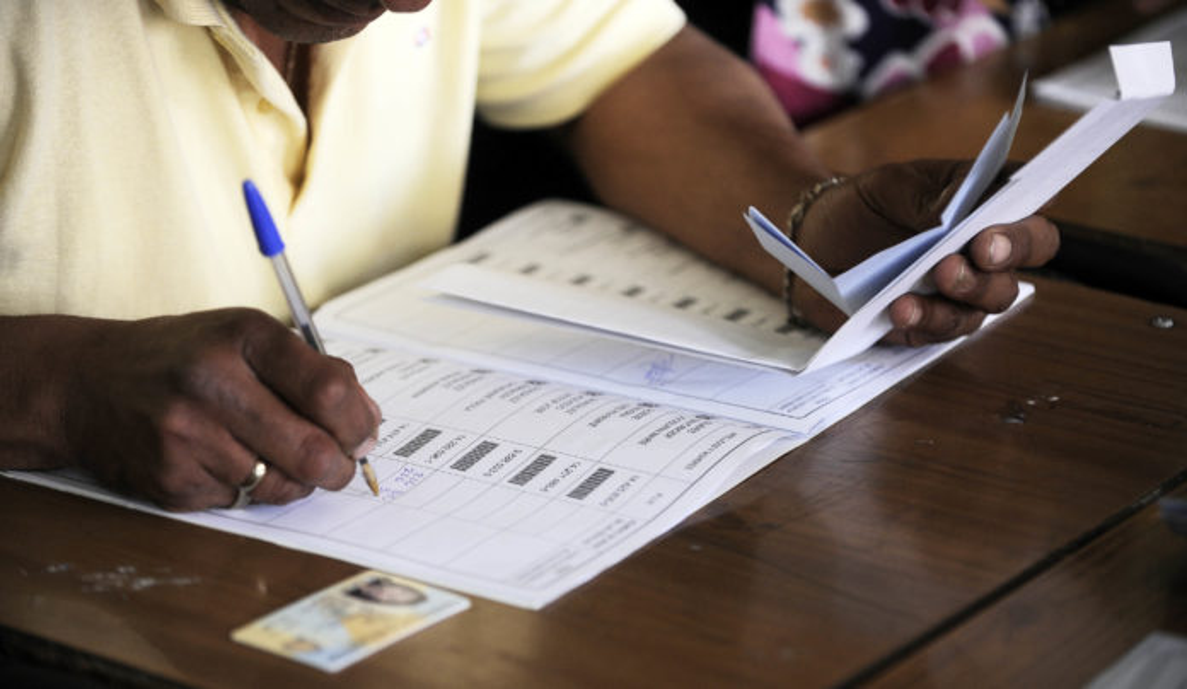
- range to the gold bracelet: 0.899 m.
